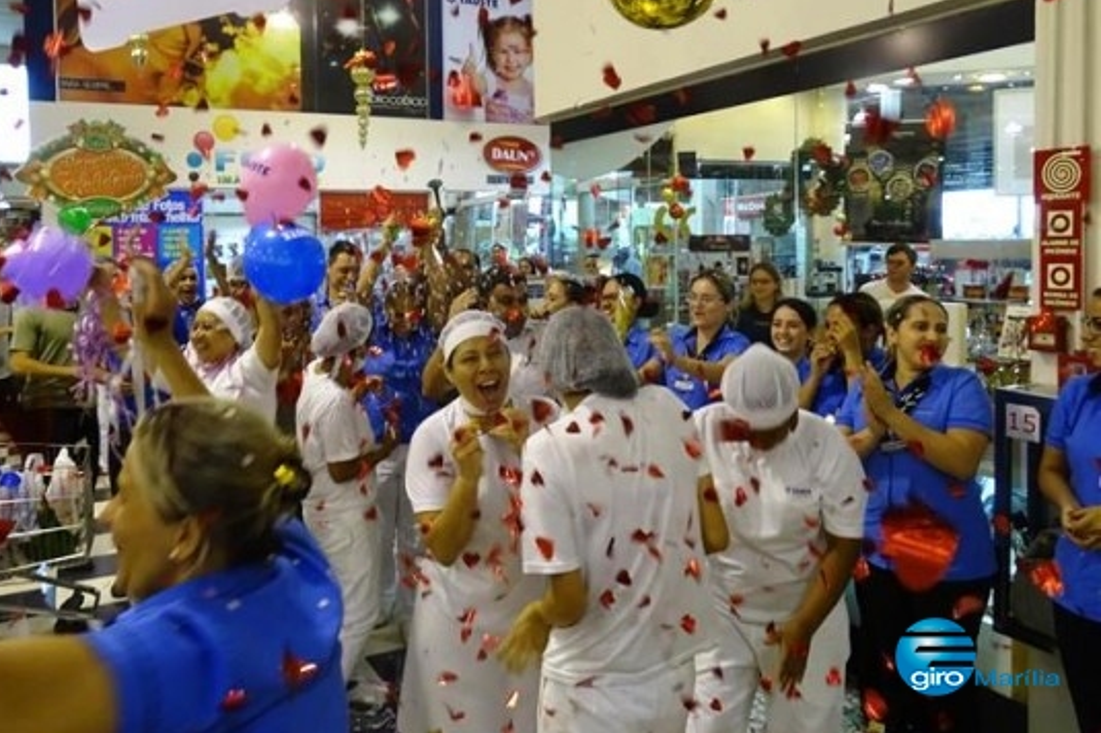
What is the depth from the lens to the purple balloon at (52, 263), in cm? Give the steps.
Opposite edges: (1, 268), (93, 267)
True size across the view: about 27.1 cm
Size in pixels = sqrt((93 - 1)^2 + (268 - 267)^2) = 92 px
Focal length: about 880 px
Depth = focal length * true size / size in pixels = 880 * 27.1 / 92 = 259.2 cm
